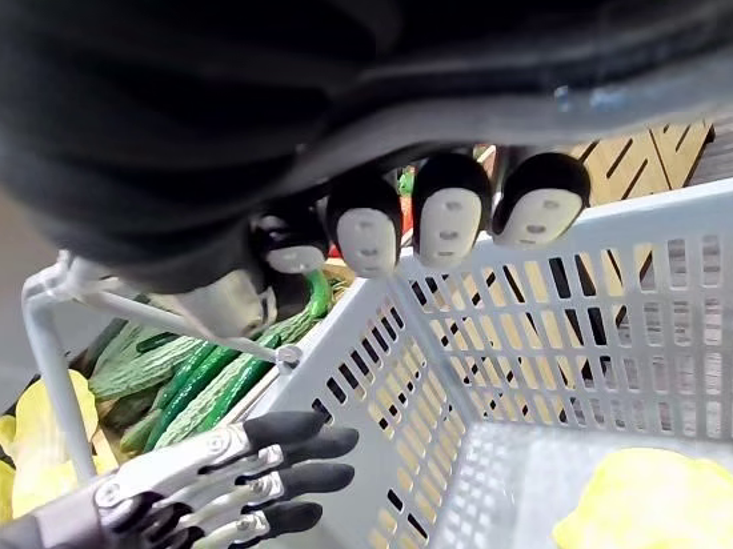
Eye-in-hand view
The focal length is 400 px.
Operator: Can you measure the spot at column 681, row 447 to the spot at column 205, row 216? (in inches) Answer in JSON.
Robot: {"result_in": 13.6}
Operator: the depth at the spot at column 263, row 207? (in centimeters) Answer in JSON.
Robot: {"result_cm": 8.5}
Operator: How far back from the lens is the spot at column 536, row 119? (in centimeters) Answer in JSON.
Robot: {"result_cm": 6.5}
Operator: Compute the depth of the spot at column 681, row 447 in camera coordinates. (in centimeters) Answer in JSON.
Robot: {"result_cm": 27.5}
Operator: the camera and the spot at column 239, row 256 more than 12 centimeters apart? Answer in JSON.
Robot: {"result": false}
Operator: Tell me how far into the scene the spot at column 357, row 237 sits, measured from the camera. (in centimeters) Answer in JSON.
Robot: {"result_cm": 9.0}
